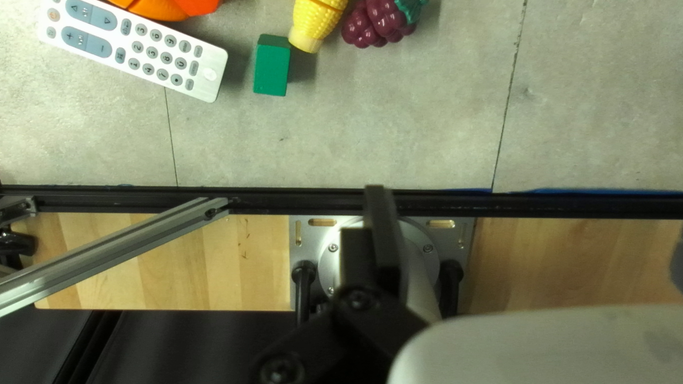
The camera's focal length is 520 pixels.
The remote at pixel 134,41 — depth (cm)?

I'd estimate 41.1 centimeters.

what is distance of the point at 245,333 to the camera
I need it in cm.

The camera is 113.5 centimeters from the point at 245,333.

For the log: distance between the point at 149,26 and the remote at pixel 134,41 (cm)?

It comes to 1.9 centimeters.

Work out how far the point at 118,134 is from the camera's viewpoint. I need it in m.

Depth: 0.476 meters.

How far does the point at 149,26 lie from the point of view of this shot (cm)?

Estimated at 40.6 centimeters.

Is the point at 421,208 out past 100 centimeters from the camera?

No

